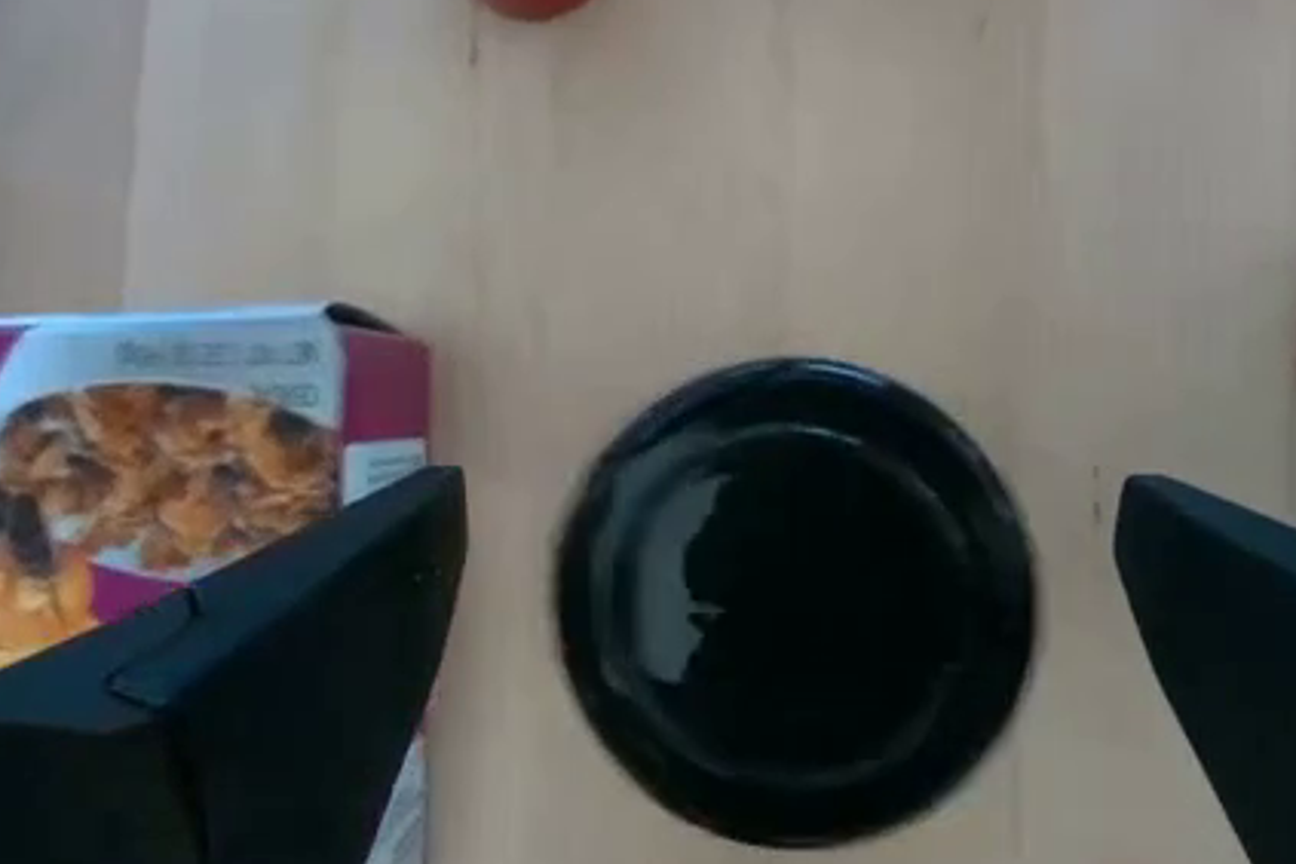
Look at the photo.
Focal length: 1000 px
**Edge to edge, how wide is the black-lidded jar?**
0.043 metres

